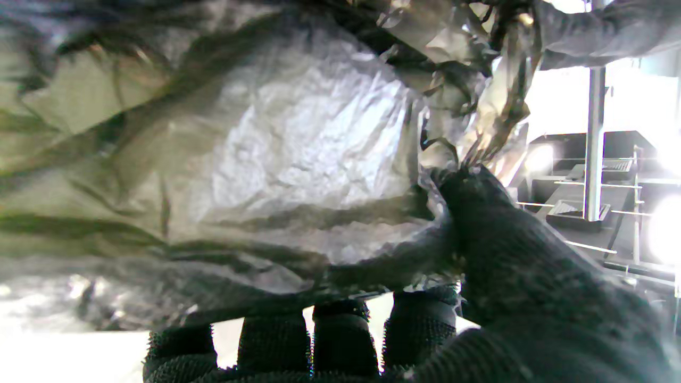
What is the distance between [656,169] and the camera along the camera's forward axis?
12.560 feet

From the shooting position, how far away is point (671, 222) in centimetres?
294.1

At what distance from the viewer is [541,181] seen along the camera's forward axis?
4.549 m

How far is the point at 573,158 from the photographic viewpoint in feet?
15.903

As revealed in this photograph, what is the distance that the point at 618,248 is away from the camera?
9.391ft

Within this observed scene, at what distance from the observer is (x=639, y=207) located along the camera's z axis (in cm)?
329.2

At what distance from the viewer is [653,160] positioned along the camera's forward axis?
3.967m

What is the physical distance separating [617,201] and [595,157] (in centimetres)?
381.3

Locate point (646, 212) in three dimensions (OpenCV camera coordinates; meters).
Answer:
(3.490, 0.192, 3.186)

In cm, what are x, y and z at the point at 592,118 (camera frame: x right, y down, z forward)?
(73.0, -21.7, 80.9)

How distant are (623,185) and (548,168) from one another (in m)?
1.161

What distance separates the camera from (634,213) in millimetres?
3242

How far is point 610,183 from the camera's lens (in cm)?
387.9

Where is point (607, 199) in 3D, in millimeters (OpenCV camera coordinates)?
(3436, 56, 3598)
